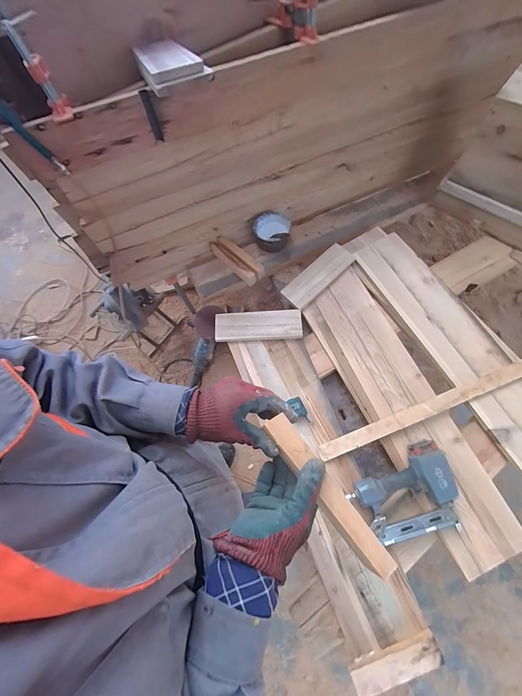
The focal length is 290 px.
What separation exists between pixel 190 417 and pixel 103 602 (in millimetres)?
221

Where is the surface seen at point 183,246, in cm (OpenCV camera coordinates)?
(-28.9, -37.6, 109.3)

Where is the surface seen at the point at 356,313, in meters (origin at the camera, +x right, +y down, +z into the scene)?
(0.322, -0.115, 0.994)

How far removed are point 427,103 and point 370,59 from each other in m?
0.330

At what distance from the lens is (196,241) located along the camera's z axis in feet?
3.590

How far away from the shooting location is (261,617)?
0.966 ft

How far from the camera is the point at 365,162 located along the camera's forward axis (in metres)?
1.107

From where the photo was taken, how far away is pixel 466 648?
1123 mm

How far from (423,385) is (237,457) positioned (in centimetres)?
88.5

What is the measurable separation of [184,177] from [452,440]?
1116 mm

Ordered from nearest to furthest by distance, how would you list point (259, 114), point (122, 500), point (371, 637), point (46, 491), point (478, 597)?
point (46, 491), point (122, 500), point (371, 637), point (259, 114), point (478, 597)

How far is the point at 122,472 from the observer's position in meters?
0.307

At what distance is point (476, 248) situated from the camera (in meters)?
1.111

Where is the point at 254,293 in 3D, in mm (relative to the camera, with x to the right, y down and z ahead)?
(-33, -297, 1616)

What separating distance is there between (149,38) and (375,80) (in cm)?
63.4

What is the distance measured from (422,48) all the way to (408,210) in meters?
0.470

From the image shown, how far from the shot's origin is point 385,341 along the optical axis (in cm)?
95.5

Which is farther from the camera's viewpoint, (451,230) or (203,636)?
(451,230)

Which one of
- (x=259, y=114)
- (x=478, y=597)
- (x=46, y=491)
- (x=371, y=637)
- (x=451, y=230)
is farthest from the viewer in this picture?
(x=451, y=230)

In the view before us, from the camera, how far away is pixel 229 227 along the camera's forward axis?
109.5cm

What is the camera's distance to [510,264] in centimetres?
105.7

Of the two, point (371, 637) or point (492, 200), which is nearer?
point (371, 637)

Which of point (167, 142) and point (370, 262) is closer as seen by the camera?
point (167, 142)
